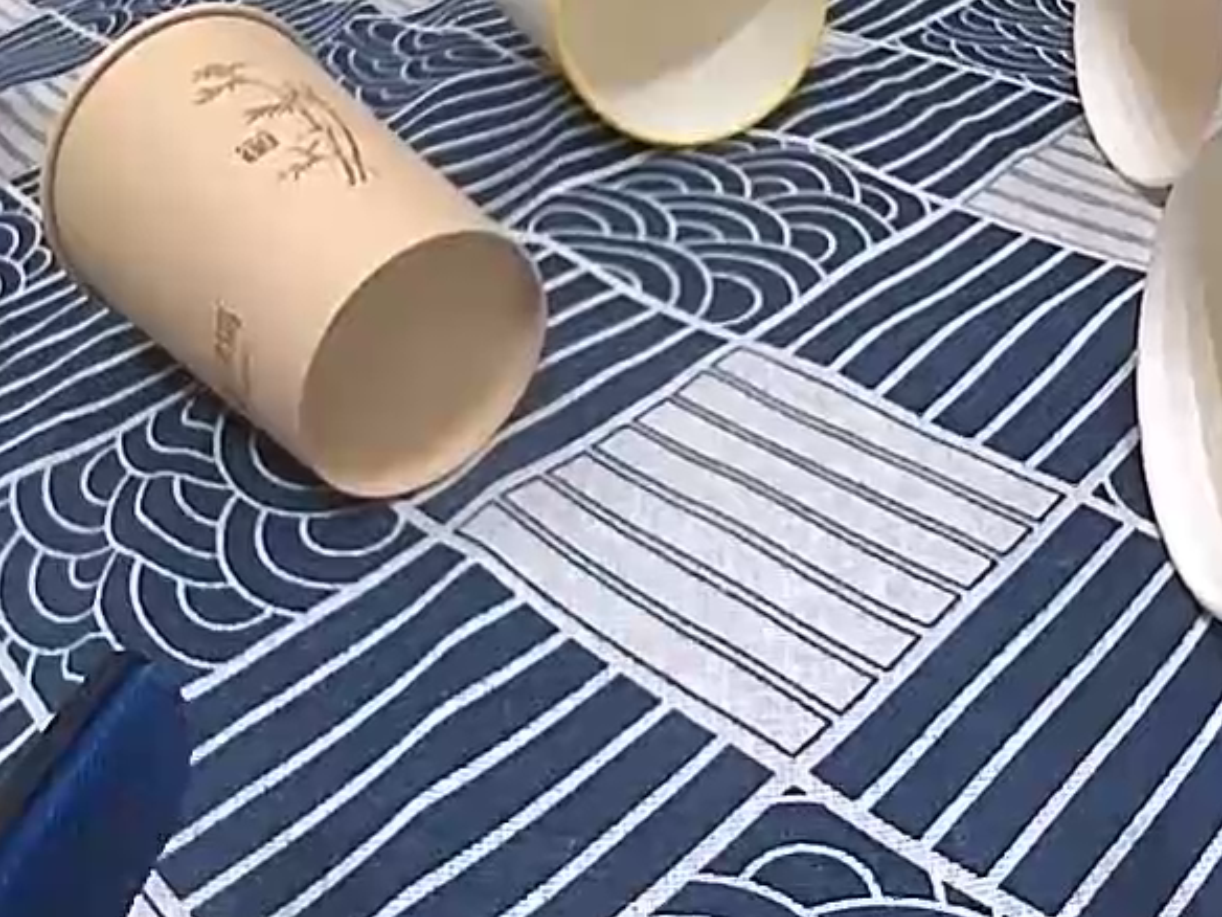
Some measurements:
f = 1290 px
Operator: I need to know whether the tan paper cup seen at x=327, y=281 is narrow enough for fingers that open to 100 millimetres. Is it?
A: Yes B: No
Robot: A
Operator: Which side of the image should the tan paper cup move toward to become horizontally centred?
A: left B: right
Robot: B
